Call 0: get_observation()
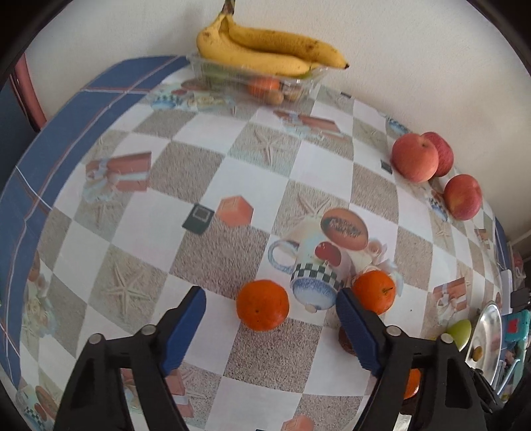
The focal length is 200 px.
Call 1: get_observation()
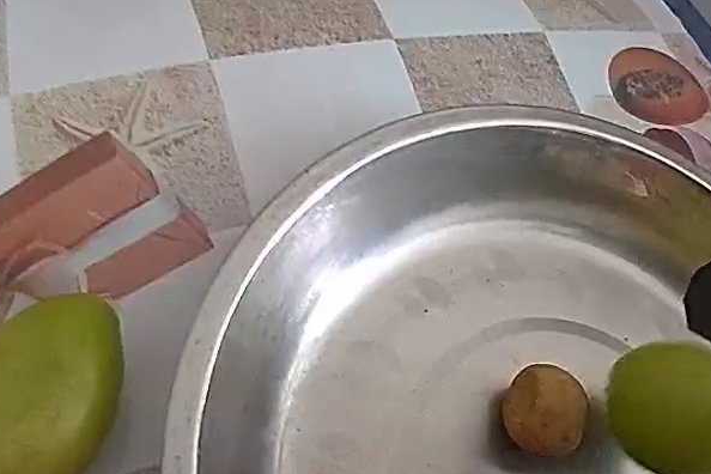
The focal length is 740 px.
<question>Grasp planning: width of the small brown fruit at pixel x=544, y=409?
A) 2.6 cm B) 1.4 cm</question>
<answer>A) 2.6 cm</answer>
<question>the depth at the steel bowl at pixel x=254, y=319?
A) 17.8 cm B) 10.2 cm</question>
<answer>A) 17.8 cm</answer>
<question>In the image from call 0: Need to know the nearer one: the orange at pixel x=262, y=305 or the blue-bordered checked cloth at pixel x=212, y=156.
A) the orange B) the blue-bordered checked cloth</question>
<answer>A) the orange</answer>
